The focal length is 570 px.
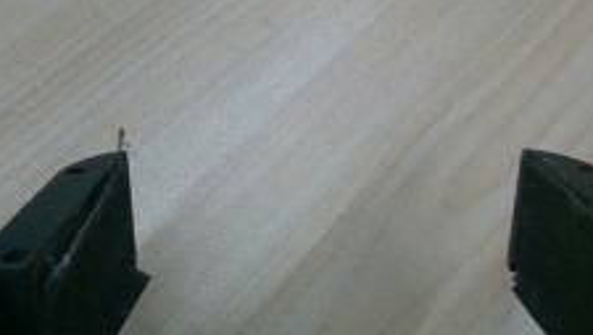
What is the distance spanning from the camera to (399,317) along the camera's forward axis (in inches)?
4.68

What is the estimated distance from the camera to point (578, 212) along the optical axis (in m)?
0.080

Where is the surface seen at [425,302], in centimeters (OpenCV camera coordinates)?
(2.7, 2.8, 12.1)

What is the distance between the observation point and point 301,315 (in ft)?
0.381

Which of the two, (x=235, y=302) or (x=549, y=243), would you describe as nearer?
(x=549, y=243)

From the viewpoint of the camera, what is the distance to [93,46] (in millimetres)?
133

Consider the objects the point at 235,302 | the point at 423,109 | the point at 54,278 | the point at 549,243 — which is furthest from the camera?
the point at 423,109

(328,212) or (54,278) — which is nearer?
(54,278)

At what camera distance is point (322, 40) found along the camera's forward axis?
14.3 cm

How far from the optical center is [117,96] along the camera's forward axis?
0.423ft

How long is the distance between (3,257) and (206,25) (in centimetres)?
8.9

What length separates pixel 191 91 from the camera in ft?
0.433

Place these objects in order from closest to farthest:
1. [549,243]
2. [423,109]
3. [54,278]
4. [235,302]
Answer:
[54,278] → [549,243] → [235,302] → [423,109]

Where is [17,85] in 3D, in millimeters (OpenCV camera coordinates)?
(-63, -18, 126)

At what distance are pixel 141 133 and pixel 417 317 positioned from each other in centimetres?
7.1

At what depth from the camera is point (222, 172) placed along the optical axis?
125mm

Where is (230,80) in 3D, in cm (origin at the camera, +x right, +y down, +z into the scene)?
(-1.6, -2.1, 13.5)

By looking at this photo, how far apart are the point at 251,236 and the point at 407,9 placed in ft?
0.242

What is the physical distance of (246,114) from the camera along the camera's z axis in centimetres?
13.2

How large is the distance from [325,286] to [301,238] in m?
0.011

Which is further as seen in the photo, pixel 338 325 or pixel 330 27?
pixel 330 27

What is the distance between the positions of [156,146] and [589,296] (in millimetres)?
87
